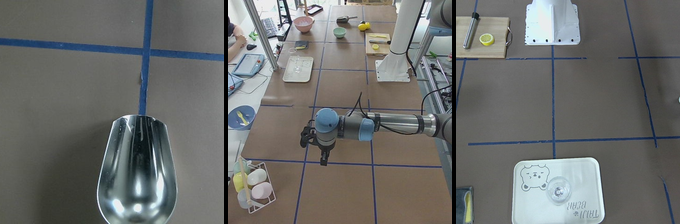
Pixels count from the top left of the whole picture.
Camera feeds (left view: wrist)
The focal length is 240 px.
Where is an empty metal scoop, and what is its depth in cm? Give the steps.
Pixel: (137, 182)
Edges: (99, 175), (175, 175)
Size in the image = 175 - 99 = 76 px
Physical size ≈ 9.8 cm
Depth = focal length · physical size / size in the image = 240 · 9.8 / 76 = 30.9 cm
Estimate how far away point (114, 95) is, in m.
0.334
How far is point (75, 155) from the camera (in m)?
0.330
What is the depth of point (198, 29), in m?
0.342
